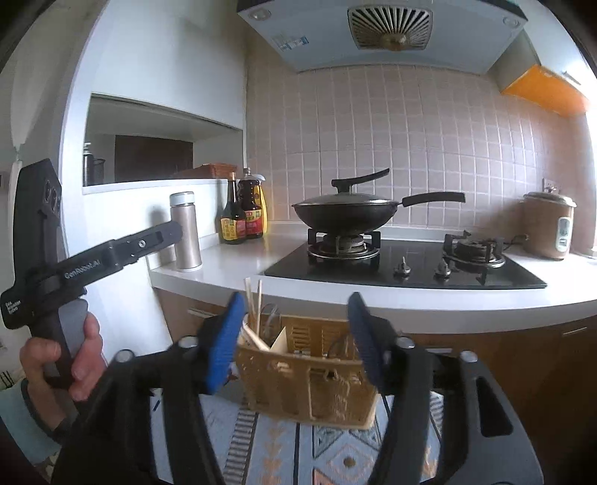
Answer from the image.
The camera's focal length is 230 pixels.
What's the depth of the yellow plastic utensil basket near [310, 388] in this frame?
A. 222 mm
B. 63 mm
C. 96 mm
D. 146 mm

A. 222 mm

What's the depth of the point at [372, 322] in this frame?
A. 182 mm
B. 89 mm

B. 89 mm

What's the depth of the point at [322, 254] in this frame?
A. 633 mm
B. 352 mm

A. 633 mm

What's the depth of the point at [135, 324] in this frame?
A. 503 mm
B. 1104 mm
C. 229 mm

A. 503 mm

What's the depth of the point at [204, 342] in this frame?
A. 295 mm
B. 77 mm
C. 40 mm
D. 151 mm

B. 77 mm

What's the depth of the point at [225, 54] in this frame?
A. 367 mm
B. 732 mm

B. 732 mm

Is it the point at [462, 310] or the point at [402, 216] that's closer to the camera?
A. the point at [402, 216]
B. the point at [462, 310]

B. the point at [462, 310]

